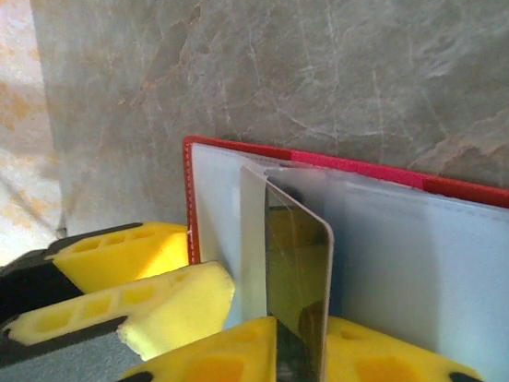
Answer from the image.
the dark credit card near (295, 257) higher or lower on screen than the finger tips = higher
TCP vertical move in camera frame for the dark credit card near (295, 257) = up
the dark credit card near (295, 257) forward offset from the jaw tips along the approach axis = 0.2 inches
